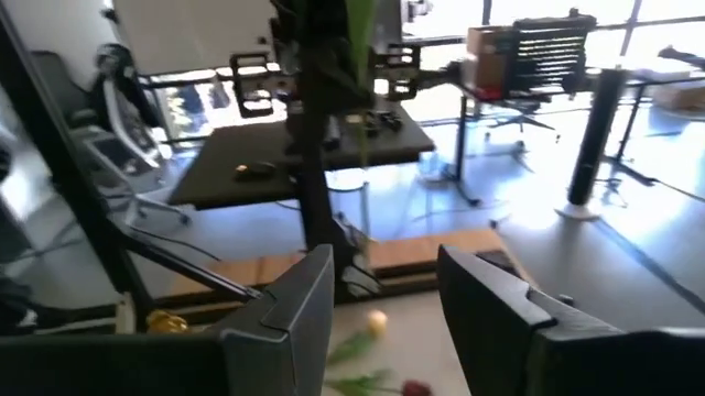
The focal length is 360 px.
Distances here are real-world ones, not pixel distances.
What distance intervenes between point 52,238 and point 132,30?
5.476 feet

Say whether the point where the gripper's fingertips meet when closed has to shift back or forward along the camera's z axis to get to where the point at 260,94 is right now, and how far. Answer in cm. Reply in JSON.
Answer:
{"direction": "forward", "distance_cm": 21.0}

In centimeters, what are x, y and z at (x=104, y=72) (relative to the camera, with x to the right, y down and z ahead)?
(-150.6, -74.4, 208.1)

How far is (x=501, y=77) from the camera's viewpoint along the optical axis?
2.16 m

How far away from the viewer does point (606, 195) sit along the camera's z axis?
2553 mm

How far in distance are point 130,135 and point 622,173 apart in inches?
143.45

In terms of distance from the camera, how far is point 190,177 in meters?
1.12

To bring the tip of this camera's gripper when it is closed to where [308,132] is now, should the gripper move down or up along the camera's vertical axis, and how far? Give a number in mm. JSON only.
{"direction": "up", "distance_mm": 139}

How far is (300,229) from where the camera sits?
2395mm

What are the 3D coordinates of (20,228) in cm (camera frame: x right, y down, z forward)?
(-225.7, 20.1, 235.0)

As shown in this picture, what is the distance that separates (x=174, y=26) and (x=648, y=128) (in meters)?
4.41

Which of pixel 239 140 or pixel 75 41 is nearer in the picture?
pixel 239 140

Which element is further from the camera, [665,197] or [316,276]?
[665,197]

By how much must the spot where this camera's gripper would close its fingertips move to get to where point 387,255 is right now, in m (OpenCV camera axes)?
(0.053, 0.114, 0.709)

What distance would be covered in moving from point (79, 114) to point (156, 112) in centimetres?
47.1

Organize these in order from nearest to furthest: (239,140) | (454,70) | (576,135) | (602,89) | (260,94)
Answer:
(260,94) < (239,140) < (602,89) < (454,70) < (576,135)

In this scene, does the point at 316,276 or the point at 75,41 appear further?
the point at 75,41

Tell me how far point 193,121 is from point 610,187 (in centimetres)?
351.0

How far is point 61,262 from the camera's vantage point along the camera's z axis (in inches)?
90.93

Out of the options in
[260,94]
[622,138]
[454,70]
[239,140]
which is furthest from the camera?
[622,138]

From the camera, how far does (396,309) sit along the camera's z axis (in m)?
0.69

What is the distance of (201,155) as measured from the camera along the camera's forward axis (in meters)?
1.26

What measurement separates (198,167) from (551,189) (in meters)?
2.47

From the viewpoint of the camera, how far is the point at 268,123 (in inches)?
58.82

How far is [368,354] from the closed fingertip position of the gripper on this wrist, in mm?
565

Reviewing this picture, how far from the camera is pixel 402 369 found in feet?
1.92

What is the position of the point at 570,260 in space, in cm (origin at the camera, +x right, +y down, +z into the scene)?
(119.0, 35.1, 200.2)
